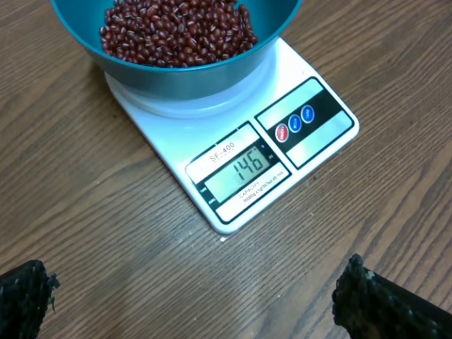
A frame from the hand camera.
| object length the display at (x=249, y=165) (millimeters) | 51 |
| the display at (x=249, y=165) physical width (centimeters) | 2 |
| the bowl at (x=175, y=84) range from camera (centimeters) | 19 |
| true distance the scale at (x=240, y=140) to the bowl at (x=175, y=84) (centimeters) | 8 |
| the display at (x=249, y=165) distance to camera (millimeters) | 240 |
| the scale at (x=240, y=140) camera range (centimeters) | 24 |
